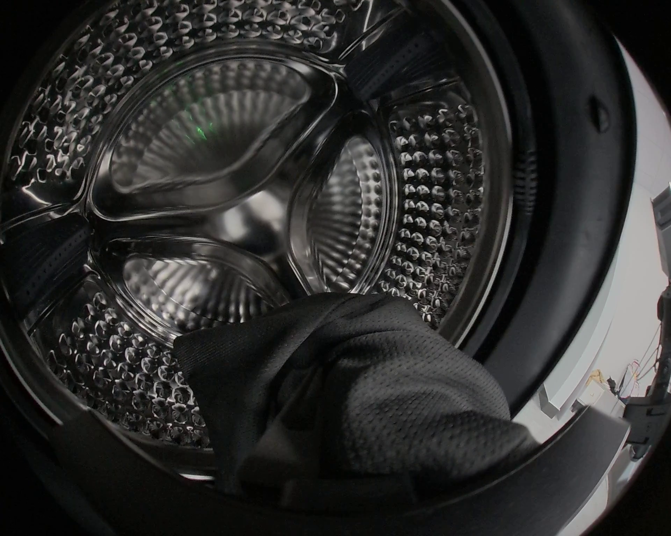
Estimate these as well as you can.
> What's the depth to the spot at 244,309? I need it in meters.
0.269 m.
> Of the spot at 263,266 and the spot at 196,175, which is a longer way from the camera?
The spot at 263,266.
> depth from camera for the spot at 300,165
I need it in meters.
0.221 m.
